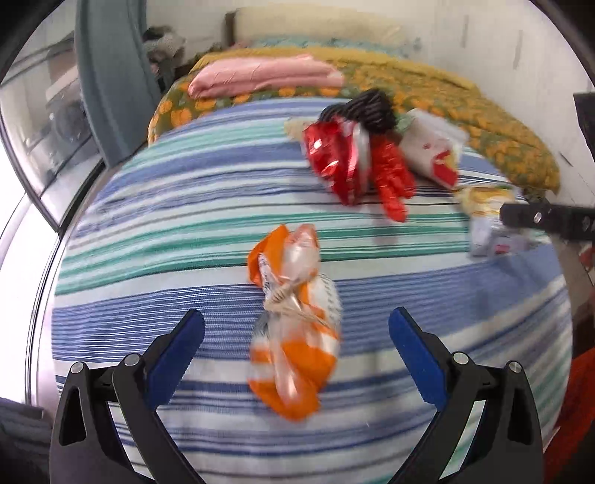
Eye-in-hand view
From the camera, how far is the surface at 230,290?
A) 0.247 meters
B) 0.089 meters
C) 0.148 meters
C
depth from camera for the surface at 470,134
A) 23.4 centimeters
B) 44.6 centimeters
B
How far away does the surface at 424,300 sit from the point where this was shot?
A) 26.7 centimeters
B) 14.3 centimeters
B
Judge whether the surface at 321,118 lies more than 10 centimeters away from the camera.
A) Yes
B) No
A
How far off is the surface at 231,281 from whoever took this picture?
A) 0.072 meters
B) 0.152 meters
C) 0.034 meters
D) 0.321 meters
B
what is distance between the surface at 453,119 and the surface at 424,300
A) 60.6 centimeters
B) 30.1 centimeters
A
